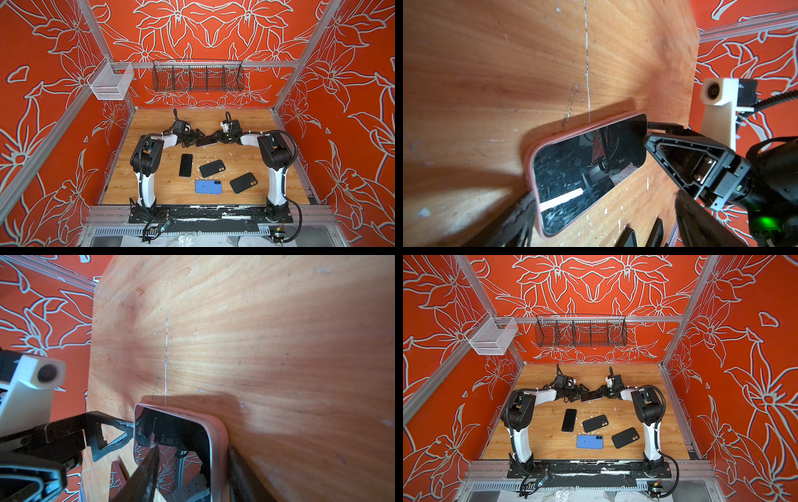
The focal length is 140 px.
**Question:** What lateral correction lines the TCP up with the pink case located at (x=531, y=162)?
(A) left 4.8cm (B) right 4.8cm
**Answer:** A

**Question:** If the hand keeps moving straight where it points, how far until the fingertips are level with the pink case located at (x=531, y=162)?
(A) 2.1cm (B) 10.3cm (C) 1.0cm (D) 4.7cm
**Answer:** C

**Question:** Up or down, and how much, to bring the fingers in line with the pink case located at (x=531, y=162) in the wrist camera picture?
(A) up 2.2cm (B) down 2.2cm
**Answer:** A

